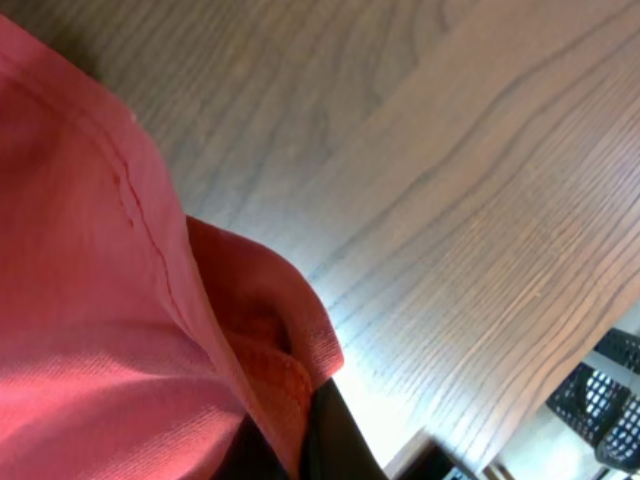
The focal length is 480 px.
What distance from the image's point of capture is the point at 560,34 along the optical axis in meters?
0.268

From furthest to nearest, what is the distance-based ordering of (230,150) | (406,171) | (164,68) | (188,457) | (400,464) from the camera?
(400,464), (406,171), (230,150), (164,68), (188,457)

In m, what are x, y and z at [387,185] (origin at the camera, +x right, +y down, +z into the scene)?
(0.035, -0.029, 0.253)

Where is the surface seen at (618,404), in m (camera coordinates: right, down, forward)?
(0.934, 0.516, 1.525)

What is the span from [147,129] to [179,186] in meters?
0.028

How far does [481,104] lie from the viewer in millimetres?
261

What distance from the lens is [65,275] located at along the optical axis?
186 millimetres

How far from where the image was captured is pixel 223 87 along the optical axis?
20.5cm

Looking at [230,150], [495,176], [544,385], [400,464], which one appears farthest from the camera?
[544,385]

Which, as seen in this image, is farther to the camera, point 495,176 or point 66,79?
point 495,176

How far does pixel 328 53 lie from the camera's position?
21.9 centimetres

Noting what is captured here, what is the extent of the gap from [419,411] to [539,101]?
0.204 m

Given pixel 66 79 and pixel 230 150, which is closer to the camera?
pixel 66 79

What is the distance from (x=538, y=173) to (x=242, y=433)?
0.893ft

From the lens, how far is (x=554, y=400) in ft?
5.571

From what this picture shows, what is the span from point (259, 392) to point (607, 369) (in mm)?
1705

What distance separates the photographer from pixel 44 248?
0.602 ft

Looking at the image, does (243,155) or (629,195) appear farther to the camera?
(629,195)

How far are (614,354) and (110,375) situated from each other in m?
1.833

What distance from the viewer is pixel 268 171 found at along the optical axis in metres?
0.225

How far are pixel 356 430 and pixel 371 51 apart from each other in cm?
19.6

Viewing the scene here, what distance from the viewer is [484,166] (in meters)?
0.274

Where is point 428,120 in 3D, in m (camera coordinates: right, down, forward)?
(0.056, -0.062, 0.251)
